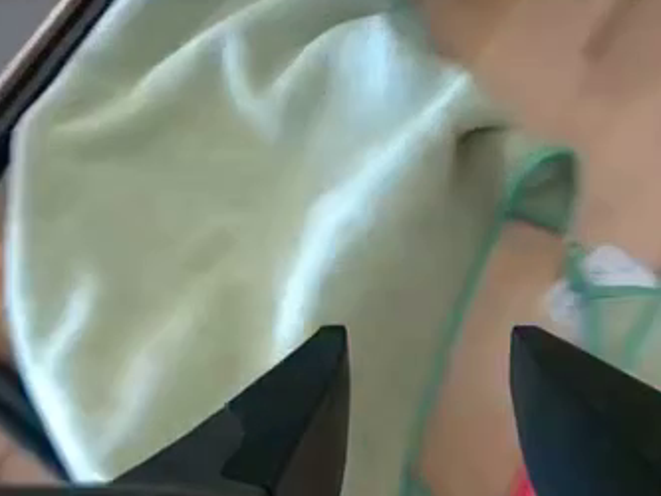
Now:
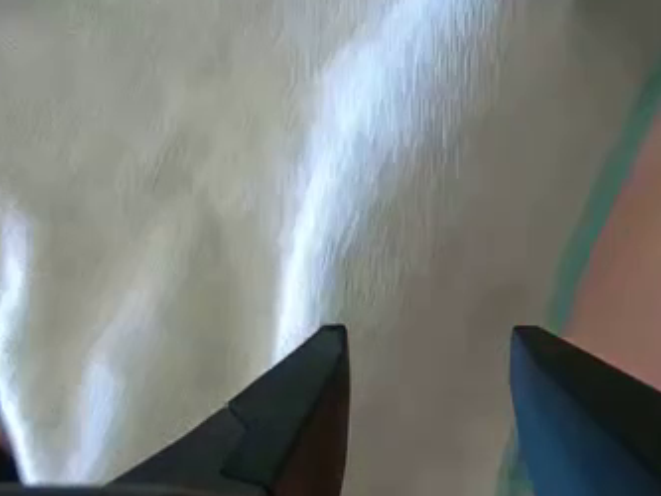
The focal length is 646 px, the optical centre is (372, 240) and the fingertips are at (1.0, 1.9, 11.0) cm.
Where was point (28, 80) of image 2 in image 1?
[114, 197]
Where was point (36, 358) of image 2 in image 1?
[86, 362]
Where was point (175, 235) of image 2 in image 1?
[202, 292]
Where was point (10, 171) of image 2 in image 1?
[93, 245]
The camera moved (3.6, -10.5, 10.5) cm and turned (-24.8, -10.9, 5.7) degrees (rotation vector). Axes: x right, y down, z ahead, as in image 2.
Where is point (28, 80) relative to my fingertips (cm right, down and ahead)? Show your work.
In image 1: (114, 197)
Lens distortion: small
Corrected for the turn = (114, 197) rotated by (24.8, 10.9, -5.7) degrees = (210, -77)
Parallax in x = 210 - 28 = 182 px
Pixels from centre = 210 - 372 = -162 px
Depth = (focal length * move right - pixels from centre * move ahead) / parallax = (646 * 3.6 - (-162) * 10.5) / 182 = (2325.6 - (-1701)) / 182 = 4026.6 / 182 = 22.1 cm
Right of the camera = (x - centre x) * depth / focal length = (28 - 372) * 22.1 / 646 = -11.8 cm
Down from the camera = (y - centre y) * depth / focal length = (80 - 240) * 22.1 / 646 = -5.5 cm
From the fingertips = (right, down, depth) - fingertips = (-11.8, -5.5, 22.1) - (1.0, 1.9, 11.0) = (-12.8, -7.4, 11.1) cm
Between the fingers? no
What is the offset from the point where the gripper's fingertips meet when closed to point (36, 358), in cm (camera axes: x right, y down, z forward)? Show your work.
In image 1: (86, 362)
Lens distortion: small
Corrected for the turn = (86, 362) rotated by (24.8, 10.9, -5.7) degrees = (222, 99)
Parallax in y = 99 - 358 = -259 px
Pixels from centre = 99 - 240 = -141 px
Depth = (focal length * move down - pixels from centre * move ahead) / parallax = (646 * (-10.5) - (-141) * 10.5) / (-259) = (-6783 - (-1480.5)) / (-259) = -5302.5 / (-259) = 20.5 cm
Right of the camera = (x - centre x) * depth / focal length = (36 - 372) * 20.5 / 646 = -10.7 cm
Down from the camera = (y - centre y) * depth / focal length = (358 - 240) * 20.5 / 646 = 3.7 cm
From the fingertips = (right, down, depth) - fingertips = (-10.7, 3.7, 20.5) - (1.0, 1.9, 11.0) = (-11.7, 1.8, 9.5) cm
Between the fingers? no
